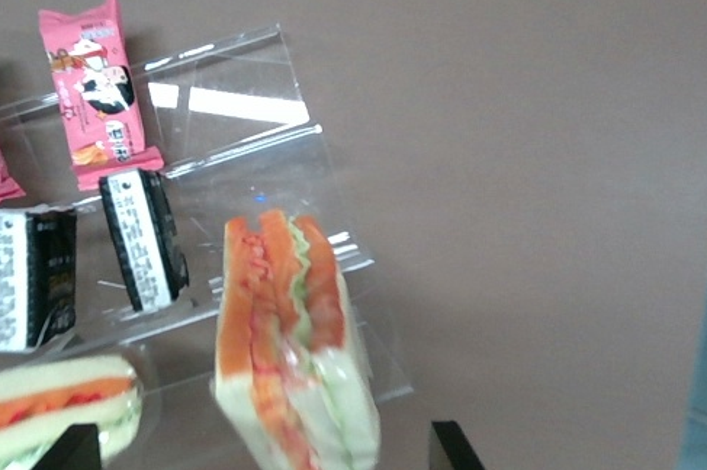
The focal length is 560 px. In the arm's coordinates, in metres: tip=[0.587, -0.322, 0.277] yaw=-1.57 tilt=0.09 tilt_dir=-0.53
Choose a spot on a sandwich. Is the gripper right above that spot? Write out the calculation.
Sandwich: pixel (291, 388)
Spot straight below the gripper: (272, 390)
Error right in the picture ≈ 0.006 m
Error up in the picture ≈ 0.001 m
Picture right, in the arm's axes = (cos(yaw), sin(yaw)) = (cos(-1.57), sin(-1.57)) = (0.001, -1.000)
Picture up, in the arm's axes = (-sin(yaw), cos(yaw)) = (1.000, 0.001)
Move = error right × picture right + error up × picture up = 0.006 × (0.001, -1.000) + 0.001 × (1.000, 0.001) = (0.001, -0.006) m
New position = tip + move = (0.587, -0.322) + (0.001, -0.006) = (0.588, -0.328) m
Length of the move = √(0.001² + (-0.006)²) = 0.006 m
Lined up (within 0.02 m)? 0.006 < 0.02, so yes
